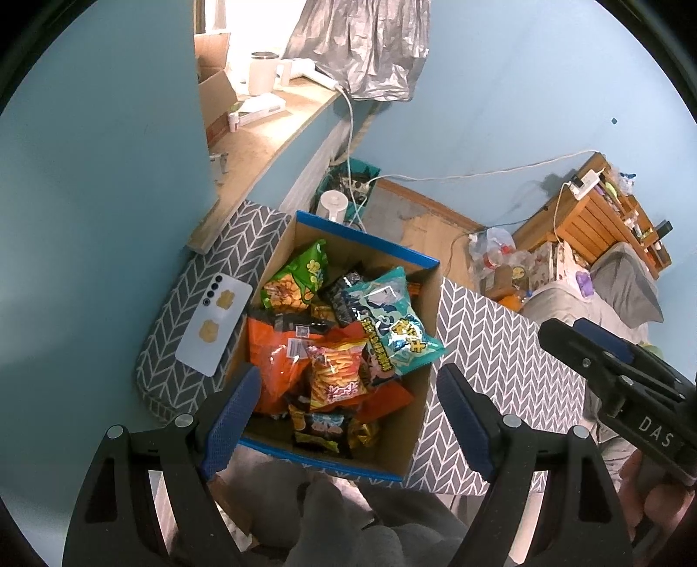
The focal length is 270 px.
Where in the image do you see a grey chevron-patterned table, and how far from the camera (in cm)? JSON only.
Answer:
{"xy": [500, 371], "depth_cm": 44.4}

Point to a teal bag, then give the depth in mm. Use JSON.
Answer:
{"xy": [392, 322], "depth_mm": 336}

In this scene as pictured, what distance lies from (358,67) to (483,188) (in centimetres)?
95.6

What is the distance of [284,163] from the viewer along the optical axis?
664mm

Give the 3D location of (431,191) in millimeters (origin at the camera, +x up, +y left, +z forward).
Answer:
(593, -497, 1420)

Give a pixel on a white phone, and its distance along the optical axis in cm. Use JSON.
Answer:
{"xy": [216, 325], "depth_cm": 36.9}

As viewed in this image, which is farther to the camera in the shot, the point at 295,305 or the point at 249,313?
the point at 295,305

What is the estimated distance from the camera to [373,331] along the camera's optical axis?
1.123ft

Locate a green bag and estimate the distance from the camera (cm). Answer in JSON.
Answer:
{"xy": [296, 279], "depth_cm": 35.8}

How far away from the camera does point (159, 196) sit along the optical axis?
0.877 feet

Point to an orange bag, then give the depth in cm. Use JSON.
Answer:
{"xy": [270, 362], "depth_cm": 27.1}

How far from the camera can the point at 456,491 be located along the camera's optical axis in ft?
1.110

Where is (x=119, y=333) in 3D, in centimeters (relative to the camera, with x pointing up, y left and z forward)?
(-5.5, 31.5, 26.7)

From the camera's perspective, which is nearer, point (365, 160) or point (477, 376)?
point (477, 376)

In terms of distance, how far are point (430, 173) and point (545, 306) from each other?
91.9cm

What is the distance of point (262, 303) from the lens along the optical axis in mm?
333

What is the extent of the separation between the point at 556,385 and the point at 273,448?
617mm

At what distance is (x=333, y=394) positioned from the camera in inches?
10.55

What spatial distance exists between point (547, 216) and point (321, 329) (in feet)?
4.777

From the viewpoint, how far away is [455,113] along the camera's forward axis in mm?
952

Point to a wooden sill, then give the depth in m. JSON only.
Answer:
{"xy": [261, 144], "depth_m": 0.495}

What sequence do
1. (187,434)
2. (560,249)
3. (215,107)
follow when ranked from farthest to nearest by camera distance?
(560,249) > (215,107) > (187,434)

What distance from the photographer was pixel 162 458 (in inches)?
2.08
